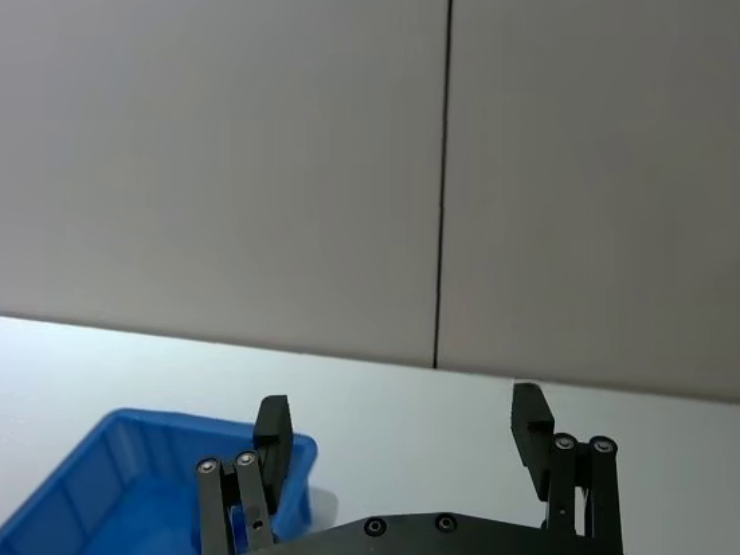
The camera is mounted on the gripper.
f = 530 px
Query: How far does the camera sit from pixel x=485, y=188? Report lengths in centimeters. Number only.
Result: 48.1
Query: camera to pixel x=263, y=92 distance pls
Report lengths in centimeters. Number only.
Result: 48.5
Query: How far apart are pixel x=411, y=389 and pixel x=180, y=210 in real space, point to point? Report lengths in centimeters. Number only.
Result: 30.9
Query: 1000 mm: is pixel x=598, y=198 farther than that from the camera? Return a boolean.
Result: false
